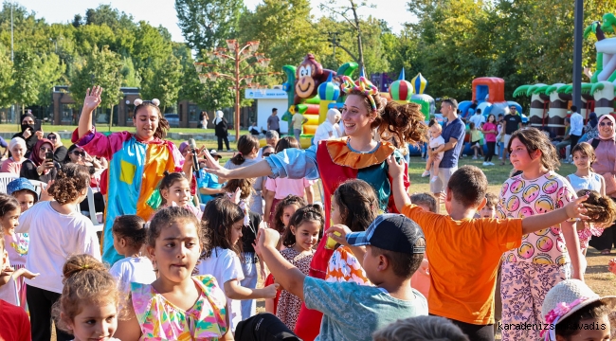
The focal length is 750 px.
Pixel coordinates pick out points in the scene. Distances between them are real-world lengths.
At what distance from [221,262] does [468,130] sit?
22.5 meters

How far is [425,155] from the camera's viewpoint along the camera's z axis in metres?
25.8

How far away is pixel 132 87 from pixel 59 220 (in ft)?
235

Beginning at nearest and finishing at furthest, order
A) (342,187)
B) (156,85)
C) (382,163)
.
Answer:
(342,187) → (382,163) → (156,85)

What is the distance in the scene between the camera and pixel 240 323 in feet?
8.95

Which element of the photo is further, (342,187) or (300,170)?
(300,170)

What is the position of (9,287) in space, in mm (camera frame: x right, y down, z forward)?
(-1984, 777, 4973)

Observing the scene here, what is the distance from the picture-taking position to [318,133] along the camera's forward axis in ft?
45.6

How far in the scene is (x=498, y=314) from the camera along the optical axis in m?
5.79

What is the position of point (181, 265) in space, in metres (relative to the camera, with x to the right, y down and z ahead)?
(-0.53, 0.40, 3.11)

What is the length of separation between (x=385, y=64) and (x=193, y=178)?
63479 millimetres

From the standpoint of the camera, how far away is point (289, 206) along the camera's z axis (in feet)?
19.8

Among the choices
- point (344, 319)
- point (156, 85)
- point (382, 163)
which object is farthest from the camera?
point (156, 85)

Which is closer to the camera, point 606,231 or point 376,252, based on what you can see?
point 376,252

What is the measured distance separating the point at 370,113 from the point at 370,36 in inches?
2489

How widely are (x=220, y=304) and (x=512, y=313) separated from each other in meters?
2.53

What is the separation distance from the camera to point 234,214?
4734 millimetres

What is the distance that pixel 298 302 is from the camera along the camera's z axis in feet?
15.2

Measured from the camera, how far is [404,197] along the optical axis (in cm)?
434

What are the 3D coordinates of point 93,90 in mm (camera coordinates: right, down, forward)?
(-1643, -613, 5734)

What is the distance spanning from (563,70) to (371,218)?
3156 cm

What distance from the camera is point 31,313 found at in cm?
519
